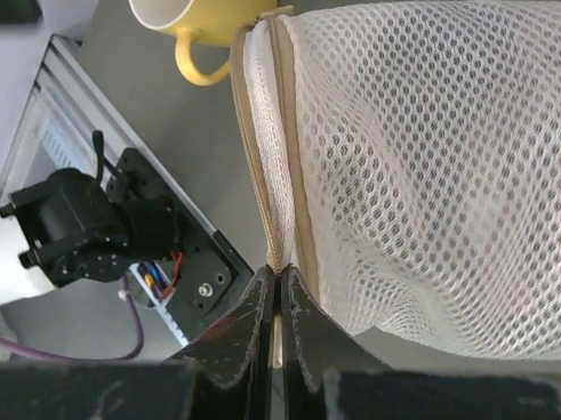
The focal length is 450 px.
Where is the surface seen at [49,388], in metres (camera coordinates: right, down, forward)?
(-0.017, 0.013, 0.033)

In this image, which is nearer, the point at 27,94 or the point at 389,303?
the point at 389,303

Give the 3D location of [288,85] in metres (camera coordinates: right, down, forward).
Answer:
(0.003, -0.042, 0.150)

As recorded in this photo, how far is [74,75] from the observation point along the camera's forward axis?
0.559 metres

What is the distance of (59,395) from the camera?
3.2cm

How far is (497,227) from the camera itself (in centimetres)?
17.1

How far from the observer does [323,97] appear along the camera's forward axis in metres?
0.155

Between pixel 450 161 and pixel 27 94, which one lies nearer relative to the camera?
pixel 450 161

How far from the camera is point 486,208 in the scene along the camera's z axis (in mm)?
170

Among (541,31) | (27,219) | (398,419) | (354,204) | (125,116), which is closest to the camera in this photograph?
(398,419)

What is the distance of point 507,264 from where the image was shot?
17.2 centimetres

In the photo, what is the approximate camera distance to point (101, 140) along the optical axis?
1.561 feet

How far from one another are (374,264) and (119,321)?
17.85 inches

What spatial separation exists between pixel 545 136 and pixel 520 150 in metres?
0.012

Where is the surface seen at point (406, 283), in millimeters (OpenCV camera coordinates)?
(50, 29, 175)

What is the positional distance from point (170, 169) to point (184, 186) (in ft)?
0.088

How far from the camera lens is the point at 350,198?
15.6cm

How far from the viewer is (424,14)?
18.5 centimetres

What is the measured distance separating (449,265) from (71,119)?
0.532 meters

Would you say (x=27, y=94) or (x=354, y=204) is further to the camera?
(x=27, y=94)

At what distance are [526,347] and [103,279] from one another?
0.335 meters

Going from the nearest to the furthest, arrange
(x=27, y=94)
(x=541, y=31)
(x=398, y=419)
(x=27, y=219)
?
(x=398, y=419) → (x=541, y=31) → (x=27, y=219) → (x=27, y=94)

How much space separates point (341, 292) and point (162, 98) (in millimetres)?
372
